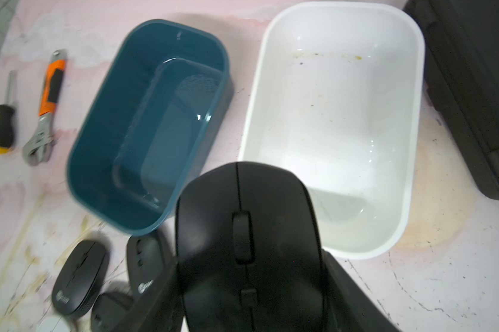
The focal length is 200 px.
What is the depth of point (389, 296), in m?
0.22
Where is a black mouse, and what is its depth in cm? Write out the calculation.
Pixel: (82, 273)
Edge pixels: (60, 269), (100, 287)
Size in the image = sqrt((100 - 60)^2 + (287 - 269)^2) = 44 px
Physical size ≈ 6.0 cm
Depth = focal length * physical size / size in the image = 200 * 6.0 / 44 = 27.3 cm
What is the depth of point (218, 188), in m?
0.08
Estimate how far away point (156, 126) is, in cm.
31.4
